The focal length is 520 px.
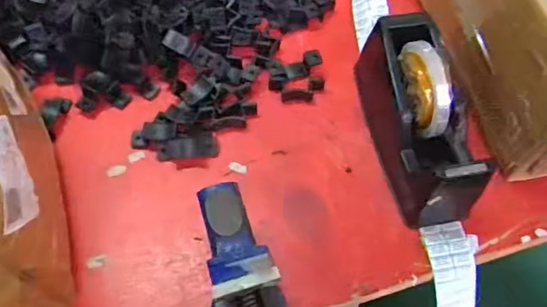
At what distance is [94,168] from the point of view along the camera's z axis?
1.789 feet

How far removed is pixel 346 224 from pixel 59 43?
356mm

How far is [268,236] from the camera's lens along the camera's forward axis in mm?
520

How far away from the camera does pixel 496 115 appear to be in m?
0.514

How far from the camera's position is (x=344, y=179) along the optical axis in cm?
50.6

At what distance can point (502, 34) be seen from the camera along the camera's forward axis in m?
0.482

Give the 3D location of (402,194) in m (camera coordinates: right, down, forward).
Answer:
(0.128, 0.040, 0.513)

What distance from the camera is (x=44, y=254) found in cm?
41.2

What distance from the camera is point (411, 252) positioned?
50.2 centimetres

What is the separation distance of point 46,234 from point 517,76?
434 mm

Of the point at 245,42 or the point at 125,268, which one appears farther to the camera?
the point at 245,42

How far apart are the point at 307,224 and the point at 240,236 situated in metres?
0.099

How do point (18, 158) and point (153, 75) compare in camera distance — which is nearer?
point (18, 158)

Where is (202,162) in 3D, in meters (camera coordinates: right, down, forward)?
(-0.075, 0.010, 0.547)

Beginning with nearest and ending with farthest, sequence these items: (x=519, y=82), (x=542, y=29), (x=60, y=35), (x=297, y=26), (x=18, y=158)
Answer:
(x=18, y=158)
(x=542, y=29)
(x=519, y=82)
(x=60, y=35)
(x=297, y=26)

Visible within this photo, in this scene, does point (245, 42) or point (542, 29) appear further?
point (245, 42)

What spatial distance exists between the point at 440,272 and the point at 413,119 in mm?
151

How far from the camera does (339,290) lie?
0.494 metres

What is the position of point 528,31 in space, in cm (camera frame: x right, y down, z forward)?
(22.1, -10.6, 44.4)

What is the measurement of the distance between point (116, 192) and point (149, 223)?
0.164ft

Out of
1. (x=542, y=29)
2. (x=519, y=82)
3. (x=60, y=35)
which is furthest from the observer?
(x=60, y=35)

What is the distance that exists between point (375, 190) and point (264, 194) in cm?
11.1

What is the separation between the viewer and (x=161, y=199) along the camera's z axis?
1.750 feet
